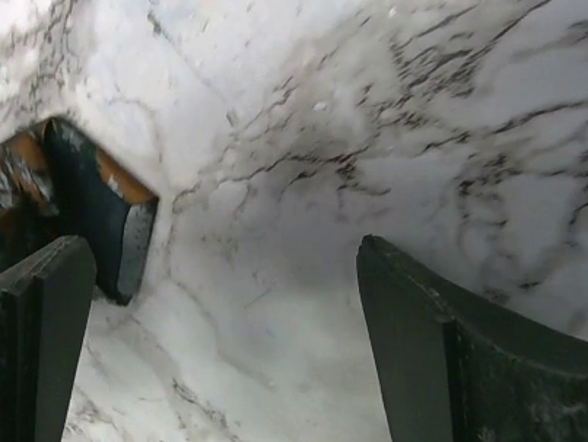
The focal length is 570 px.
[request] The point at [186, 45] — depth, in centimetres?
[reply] Estimated at 16.0 cm.
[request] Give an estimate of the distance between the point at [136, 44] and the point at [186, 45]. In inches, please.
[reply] approx 0.8 in
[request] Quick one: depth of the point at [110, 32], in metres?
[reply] Roughly 0.176 m.
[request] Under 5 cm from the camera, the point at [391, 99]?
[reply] no
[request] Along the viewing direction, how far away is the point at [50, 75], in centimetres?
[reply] It's about 20.3 cm away.
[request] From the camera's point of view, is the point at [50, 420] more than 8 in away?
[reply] no
